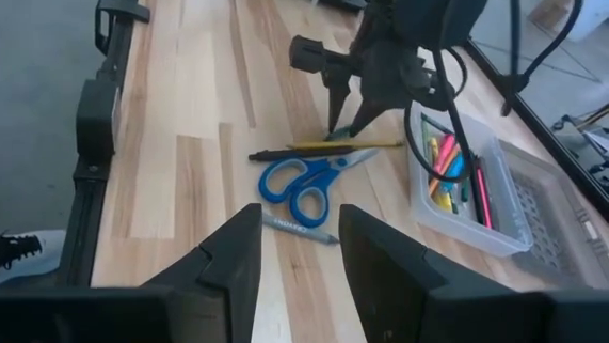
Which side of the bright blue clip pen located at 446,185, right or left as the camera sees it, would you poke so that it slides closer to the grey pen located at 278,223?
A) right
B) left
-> A
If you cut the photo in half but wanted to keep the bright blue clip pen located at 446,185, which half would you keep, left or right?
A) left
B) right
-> B
